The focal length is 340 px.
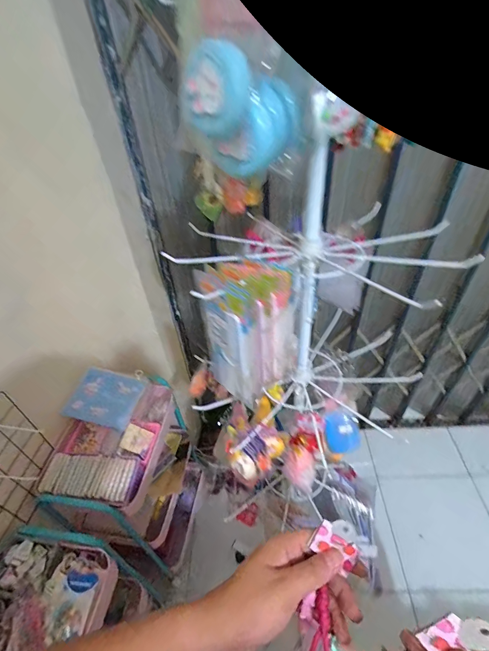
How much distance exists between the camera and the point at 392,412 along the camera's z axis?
5.015 ft

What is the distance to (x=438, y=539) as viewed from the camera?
1255mm

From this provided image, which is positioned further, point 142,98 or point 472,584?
point 472,584

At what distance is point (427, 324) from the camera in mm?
1182

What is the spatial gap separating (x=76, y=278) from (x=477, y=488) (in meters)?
1.726

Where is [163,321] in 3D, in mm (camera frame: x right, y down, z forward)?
(-273, -14, 1128)

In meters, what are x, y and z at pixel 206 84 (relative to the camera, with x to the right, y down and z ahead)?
(-0.029, -0.184, 0.255)

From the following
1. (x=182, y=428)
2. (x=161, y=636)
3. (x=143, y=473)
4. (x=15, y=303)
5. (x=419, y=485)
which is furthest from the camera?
(x=419, y=485)

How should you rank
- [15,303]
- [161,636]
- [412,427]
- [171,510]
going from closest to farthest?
1. [161,636]
2. [15,303]
3. [171,510]
4. [412,427]

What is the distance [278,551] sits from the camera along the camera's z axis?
0.334 metres

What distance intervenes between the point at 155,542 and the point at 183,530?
26.4cm

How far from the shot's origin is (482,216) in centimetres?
91.1

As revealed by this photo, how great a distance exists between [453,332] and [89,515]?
136.1 centimetres

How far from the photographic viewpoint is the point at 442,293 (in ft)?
3.603

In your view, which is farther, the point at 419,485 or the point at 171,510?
the point at 419,485

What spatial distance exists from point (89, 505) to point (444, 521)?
132.2 cm

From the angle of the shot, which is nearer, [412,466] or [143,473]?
[143,473]

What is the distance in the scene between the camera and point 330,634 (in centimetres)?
31.1

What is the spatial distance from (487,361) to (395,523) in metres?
0.716

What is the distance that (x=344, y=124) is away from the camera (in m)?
0.293

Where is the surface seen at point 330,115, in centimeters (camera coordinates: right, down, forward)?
(7.2, -17.7, 28.2)

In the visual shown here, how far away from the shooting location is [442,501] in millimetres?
1383

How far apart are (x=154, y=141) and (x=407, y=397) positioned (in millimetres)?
1373
